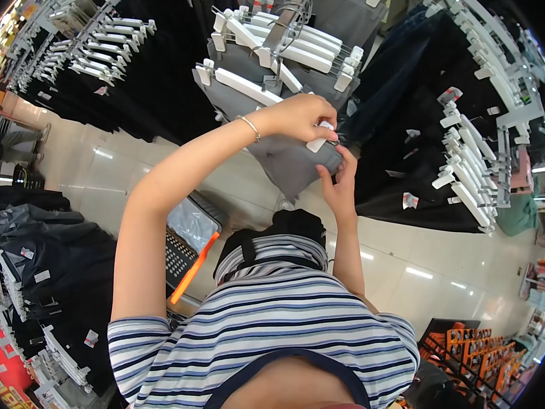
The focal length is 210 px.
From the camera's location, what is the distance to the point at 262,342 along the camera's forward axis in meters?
0.188

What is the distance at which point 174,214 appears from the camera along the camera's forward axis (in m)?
1.247

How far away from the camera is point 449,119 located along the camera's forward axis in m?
0.322

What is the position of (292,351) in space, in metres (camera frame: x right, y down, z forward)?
(0.021, 0.140, 0.163)

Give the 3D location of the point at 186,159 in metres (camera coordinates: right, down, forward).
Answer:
(-0.105, -0.057, 0.240)

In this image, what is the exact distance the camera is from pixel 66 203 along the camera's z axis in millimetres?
1558

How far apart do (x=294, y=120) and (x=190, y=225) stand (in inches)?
45.21

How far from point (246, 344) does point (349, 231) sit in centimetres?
28.5

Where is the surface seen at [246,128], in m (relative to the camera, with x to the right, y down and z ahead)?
(-0.033, -0.101, 0.266)

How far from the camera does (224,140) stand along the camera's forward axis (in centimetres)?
25.4

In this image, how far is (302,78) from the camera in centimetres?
40.5

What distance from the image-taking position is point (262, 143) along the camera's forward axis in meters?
0.467

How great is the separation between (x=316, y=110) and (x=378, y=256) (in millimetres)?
1531

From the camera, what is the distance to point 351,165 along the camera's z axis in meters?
0.341

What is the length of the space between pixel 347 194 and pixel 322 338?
246 mm

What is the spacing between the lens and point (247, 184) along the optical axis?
1582mm

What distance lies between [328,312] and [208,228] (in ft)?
3.821

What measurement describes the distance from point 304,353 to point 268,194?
142.6 centimetres
